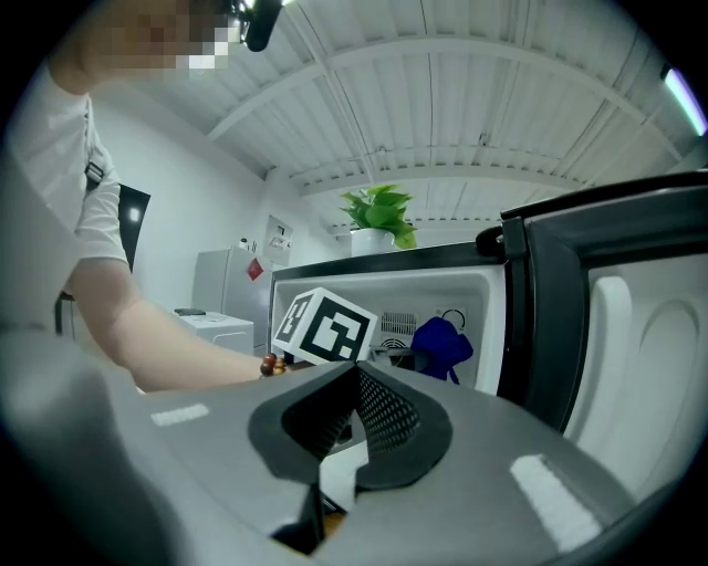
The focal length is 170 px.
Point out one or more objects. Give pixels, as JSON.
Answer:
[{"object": "cloth", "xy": [445, 345]}]

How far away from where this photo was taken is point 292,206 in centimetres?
238.4

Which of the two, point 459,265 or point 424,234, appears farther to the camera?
point 424,234

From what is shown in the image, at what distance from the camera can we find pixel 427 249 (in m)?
0.146

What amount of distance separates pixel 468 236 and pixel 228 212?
13.932 ft

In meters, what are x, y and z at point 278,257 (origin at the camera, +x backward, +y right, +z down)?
(-2.168, -1.087, -0.304)

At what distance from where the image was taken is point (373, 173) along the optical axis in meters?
2.038

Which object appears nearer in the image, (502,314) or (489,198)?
(502,314)

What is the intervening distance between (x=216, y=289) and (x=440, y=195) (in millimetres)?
3204

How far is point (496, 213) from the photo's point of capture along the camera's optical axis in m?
2.601

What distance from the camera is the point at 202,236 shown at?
1.288 meters

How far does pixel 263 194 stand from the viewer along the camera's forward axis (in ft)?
6.440

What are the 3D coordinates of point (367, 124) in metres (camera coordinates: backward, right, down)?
(-1.370, 0.111, -1.612)

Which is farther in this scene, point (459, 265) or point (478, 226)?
point (478, 226)

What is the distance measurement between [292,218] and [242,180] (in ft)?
2.950

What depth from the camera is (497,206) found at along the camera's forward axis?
2.360 metres

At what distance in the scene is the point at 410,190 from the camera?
2451mm

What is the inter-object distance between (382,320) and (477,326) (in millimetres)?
212
